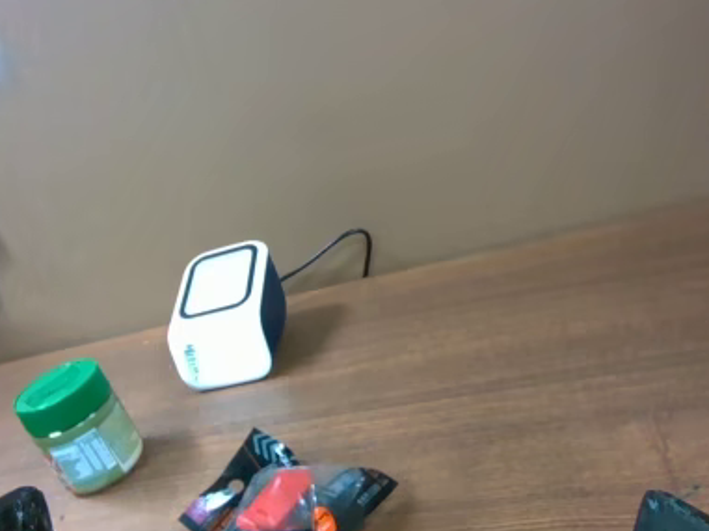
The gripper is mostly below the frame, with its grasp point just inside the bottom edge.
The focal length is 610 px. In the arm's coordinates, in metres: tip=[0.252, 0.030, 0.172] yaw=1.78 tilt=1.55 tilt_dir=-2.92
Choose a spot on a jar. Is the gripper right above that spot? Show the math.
Jar: at (69, 408)
Spot straight below the gripper: below the picture
Offset right in the picture: about -0.242 m
Offset up in the picture: about 0.276 m
Picture right, in the arm's axes = (cos(yaw), sin(yaw)) = (cos(1.78), sin(1.78)) = (-0.208, 0.978)
Picture up, in the arm's axes = (-sin(yaw), cos(yaw)) = (-0.978, -0.208)
Move = offset right * picture right + offset up * picture up = -0.242 * (-0.208, 0.978) + 0.276 * (-0.978, -0.208) = (-0.220, -0.294) m
Goal = tip + move = (0.252, 0.030) + (-0.220, -0.294) = (0.032, -0.264) m
Length of the move = sqrt((-0.220)^2 + (-0.294)^2) = 0.367 m
Lined up (within 0.02 m)? 0.367 >= 0.02, so no
